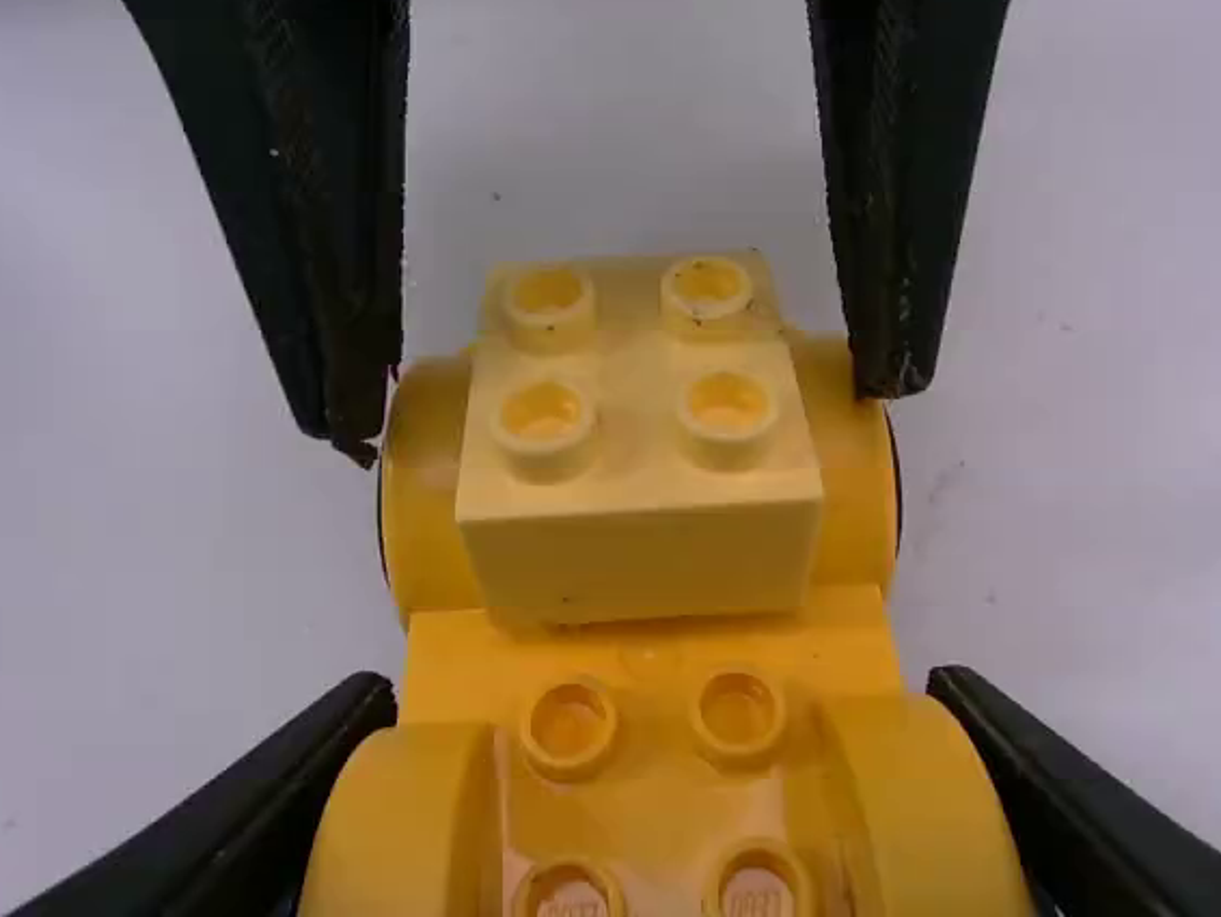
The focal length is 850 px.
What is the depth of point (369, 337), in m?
0.091
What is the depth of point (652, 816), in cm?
7.9
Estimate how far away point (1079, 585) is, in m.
0.115
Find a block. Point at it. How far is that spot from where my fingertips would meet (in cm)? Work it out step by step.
Where the fingertips would meet: pixel (666, 719), depth ~ 9.5 cm
Block: pixel (641, 473), depth ~ 7.8 cm
Ahead = object depth - fingertip depth = 7.8 - 9.5 = -1.7 cm
Right of the fingertips ~ -0.2 cm
Down from the fingertips ~ -2.9 cm
Distance = sqrt(ahead**2 + right**2 + down**2) = sqrt((-1.7)**2 + (-0.2)**2 + (-2.9)**2) = 3.4 cm
